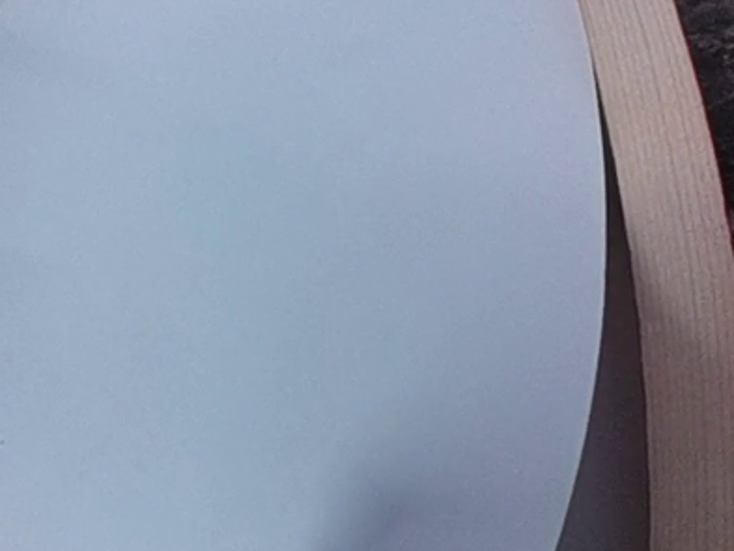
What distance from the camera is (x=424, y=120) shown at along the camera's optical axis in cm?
12.3

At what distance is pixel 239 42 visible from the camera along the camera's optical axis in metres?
0.161

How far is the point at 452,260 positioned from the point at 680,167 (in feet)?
0.145

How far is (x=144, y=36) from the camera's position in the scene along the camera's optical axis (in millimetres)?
190

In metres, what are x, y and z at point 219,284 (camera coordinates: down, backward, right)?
(0.002, -0.151, -0.035)

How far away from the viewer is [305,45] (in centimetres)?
14.6

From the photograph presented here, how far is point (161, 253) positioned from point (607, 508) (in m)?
0.127

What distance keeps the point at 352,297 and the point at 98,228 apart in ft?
0.341

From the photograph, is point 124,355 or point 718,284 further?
point 124,355

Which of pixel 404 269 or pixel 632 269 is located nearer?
pixel 632 269

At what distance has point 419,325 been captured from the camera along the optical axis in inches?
4.63

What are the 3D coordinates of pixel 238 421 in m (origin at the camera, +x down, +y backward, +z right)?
(0.033, -0.141, -0.029)

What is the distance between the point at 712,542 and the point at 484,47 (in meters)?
0.095

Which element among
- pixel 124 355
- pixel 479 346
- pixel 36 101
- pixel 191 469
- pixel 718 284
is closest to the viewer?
pixel 718 284

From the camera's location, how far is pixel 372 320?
0.124 metres

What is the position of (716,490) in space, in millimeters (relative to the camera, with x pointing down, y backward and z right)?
(30, -78, 50)

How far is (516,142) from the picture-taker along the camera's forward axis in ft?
0.365

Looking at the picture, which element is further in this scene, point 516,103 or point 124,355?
point 124,355

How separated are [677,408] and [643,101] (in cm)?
4.7

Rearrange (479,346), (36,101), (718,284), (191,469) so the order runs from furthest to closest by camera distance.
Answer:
(36,101)
(191,469)
(479,346)
(718,284)

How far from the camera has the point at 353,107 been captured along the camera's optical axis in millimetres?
135

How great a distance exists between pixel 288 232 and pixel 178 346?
0.044 m

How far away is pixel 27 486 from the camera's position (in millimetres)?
198
